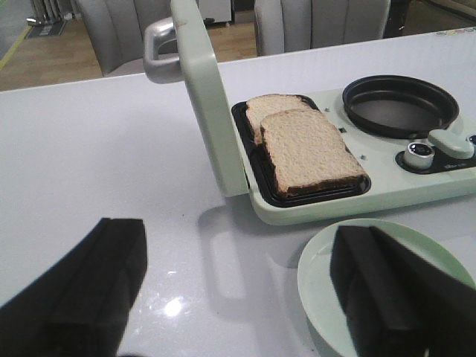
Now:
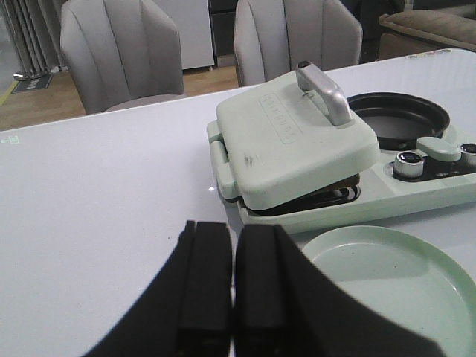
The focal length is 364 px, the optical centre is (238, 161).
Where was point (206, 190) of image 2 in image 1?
hidden
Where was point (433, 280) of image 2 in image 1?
hidden
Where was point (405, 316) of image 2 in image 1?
hidden
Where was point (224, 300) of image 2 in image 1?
on the gripper
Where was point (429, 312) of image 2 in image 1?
hidden
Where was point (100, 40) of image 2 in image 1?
out of view
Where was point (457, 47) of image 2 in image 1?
out of view
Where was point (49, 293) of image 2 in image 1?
hidden
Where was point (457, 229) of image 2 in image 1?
[460, 222]
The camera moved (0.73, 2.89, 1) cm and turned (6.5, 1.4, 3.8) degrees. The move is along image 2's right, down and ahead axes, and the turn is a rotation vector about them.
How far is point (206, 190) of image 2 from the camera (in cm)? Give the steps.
In image 1: hidden, so can't triangulate
Estimated depth ≈ 56.7 cm
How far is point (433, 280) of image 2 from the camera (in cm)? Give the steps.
In image 1: hidden, so can't triangulate
Estimated depth ≈ 39.1 cm
